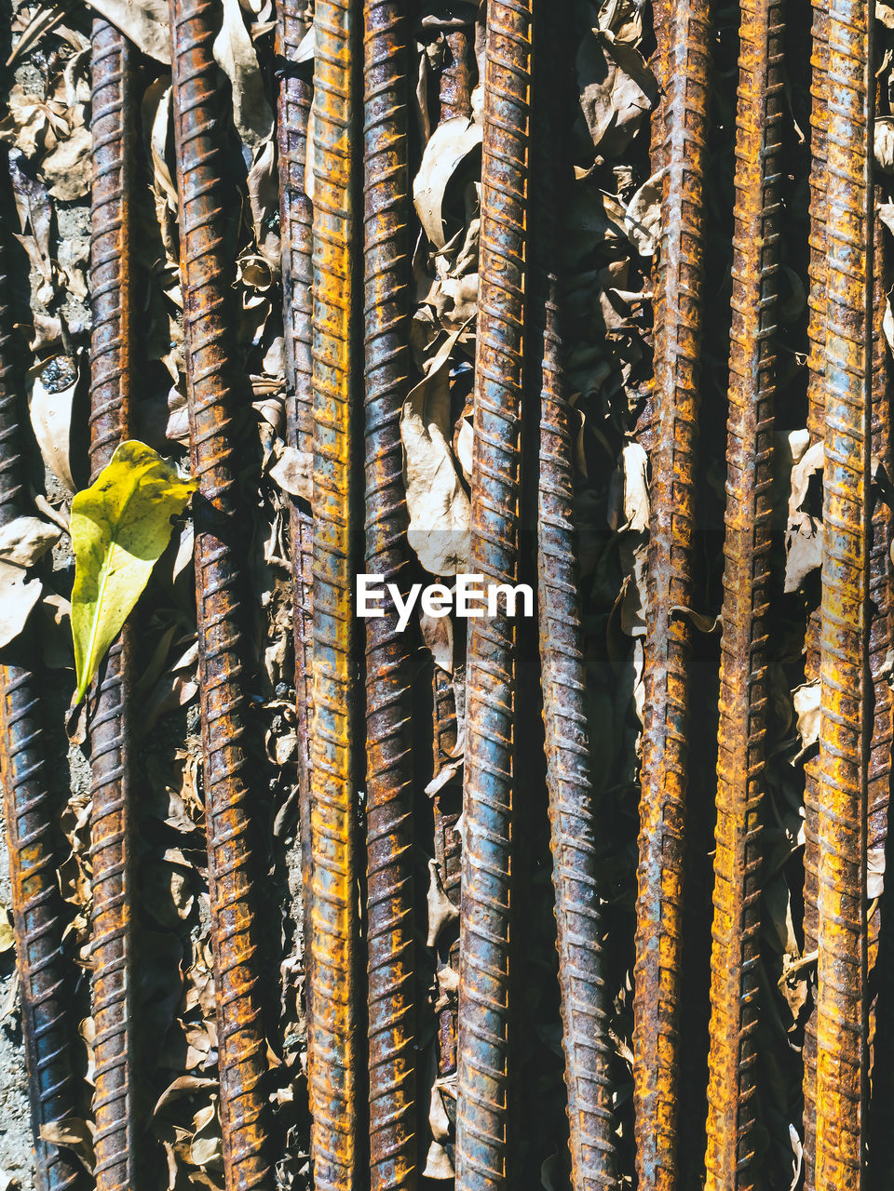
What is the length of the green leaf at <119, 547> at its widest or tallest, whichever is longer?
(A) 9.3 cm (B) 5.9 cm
(A)
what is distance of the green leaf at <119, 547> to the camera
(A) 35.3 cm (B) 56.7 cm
(B)
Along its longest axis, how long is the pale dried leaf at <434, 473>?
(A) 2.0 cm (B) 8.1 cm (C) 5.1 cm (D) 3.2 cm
(B)
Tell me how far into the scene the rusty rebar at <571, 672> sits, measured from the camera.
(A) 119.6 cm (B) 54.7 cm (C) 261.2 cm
(B)
